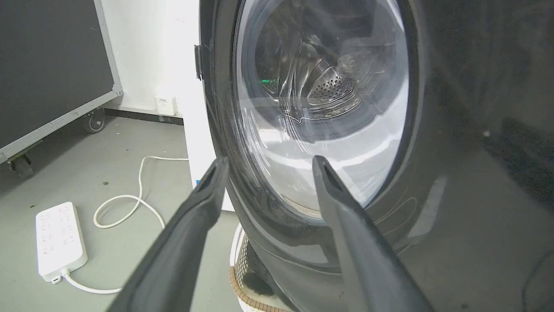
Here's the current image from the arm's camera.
Find out if the surface at 210,248 is farther than 0.2 m from the camera
Yes or no?
Yes
Depth comparison between the surface at 141,223 and the surface at 63,53: which is farther?
The surface at 63,53
Range to the surface at 159,125? Report lengths in m.
1.141 m
Who is nearer to the camera, the surface at 56,221 or the surface at 115,167?
The surface at 56,221
How far off is the surface at 102,47 from whoever took this picture? Report lengths in m.
0.922 m
